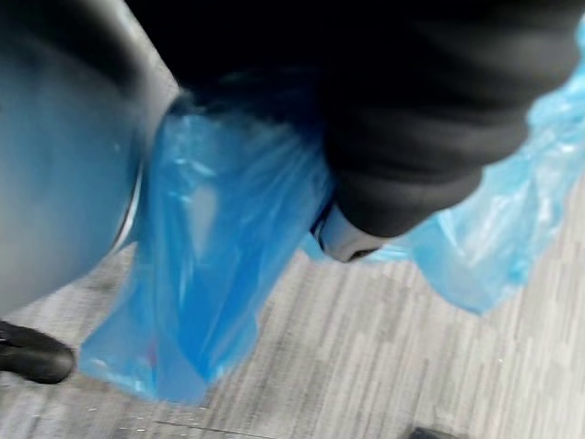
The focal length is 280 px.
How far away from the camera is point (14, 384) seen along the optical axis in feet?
1.423

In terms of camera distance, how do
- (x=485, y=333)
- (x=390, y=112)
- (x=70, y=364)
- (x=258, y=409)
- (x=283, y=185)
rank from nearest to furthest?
1. (x=390, y=112)
2. (x=283, y=185)
3. (x=70, y=364)
4. (x=258, y=409)
5. (x=485, y=333)

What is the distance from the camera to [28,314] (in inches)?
17.73

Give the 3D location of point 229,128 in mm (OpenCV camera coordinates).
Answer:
(-19, -28, 88)

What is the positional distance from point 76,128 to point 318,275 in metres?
0.639

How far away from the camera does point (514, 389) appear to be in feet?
3.480

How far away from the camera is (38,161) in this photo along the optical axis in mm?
87

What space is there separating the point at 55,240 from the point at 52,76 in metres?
0.058

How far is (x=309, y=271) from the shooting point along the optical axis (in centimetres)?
68.7

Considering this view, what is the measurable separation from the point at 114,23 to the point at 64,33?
3.7cm

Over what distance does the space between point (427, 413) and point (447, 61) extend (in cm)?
108.6

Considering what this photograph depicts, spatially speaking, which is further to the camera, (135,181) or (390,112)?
(135,181)

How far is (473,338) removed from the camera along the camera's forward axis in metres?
0.969

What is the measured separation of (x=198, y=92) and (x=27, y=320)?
22.55 inches

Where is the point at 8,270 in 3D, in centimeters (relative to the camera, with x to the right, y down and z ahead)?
(-10.1, 1.8, 10.1)

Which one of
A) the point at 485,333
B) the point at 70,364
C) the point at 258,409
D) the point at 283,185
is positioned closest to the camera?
the point at 283,185

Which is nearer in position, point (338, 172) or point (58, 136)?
point (338, 172)

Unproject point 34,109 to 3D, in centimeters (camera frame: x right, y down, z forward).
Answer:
(-8.0, -3.4, 8.9)

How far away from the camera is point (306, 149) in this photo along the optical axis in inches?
3.35

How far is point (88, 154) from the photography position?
103mm

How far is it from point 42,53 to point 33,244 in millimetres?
64

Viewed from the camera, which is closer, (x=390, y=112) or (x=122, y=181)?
(x=390, y=112)

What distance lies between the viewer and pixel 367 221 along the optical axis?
0.076 metres
